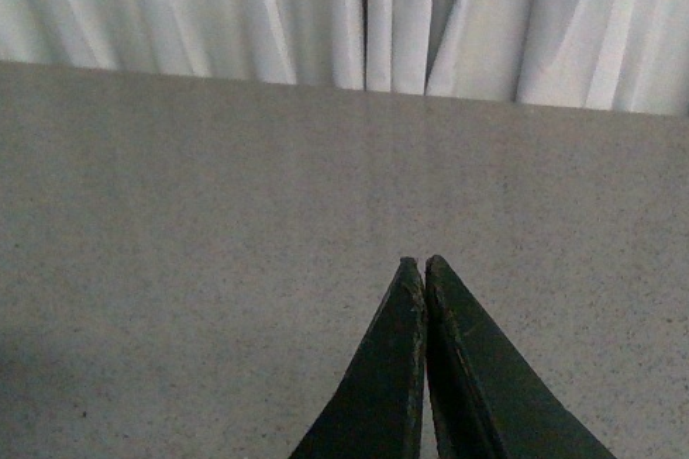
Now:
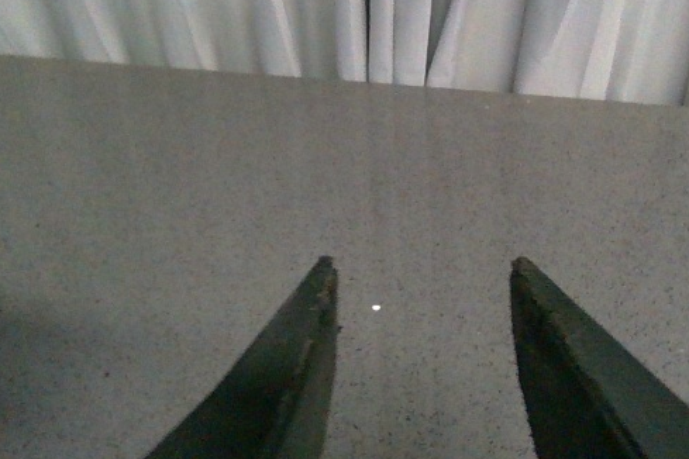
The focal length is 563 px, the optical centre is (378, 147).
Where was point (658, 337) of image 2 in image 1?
[674, 372]
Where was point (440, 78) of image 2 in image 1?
[440, 86]
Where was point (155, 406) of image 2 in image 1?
[135, 450]
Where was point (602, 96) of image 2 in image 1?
[609, 106]
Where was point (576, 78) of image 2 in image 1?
[582, 87]
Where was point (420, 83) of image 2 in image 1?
[420, 92]
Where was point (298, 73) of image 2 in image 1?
[292, 81]
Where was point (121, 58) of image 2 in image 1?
[110, 64]
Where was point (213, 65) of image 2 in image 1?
[205, 71]
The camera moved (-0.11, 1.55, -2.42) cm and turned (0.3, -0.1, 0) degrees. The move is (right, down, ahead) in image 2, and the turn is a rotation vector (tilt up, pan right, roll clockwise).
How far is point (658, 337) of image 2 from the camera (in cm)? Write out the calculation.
In image 1: (674, 372)
Lens distortion: small
Without the rotation = (674, 372) rotated by (-0.3, 0.1, 0) degrees = (676, 376)
Parallax in y = 376 - 337 = 39 px
Pixels from centre = 376 - 147 = 229 px
Depth = (focal length * move down - pixels from centre * move ahead) / parallax = (563 * 1.55 - 229 * (-2.42)) / 39 = (872.65 - (-554.18)) / 39 = 1426.83 / 39 = 36.6 cm
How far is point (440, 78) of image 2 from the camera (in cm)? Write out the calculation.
In image 1: (440, 86)
Lens distortion: small
Without the rotation = (440, 86) rotated by (-0.3, 0.1, 0) degrees = (441, 89)
Parallax in y = 89 - 78 = 11 px
Pixels from centre = 89 - 147 = -58 px
Depth = (focal length * move down - pixels from centre * move ahead) / parallax = (563 * 1.55 - (-58) * (-2.42)) / 11 = (872.65 - 140.36) / 11 = 732.29 / 11 = 66.6 cm
